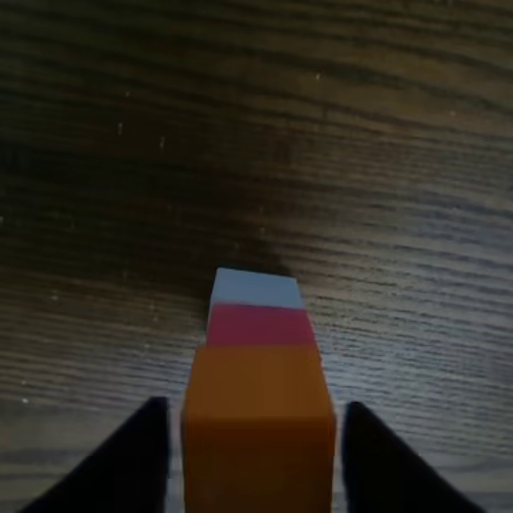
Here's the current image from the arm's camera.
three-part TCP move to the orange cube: Right: 0.1in, then up: 0.7in, then back: 0.6in.
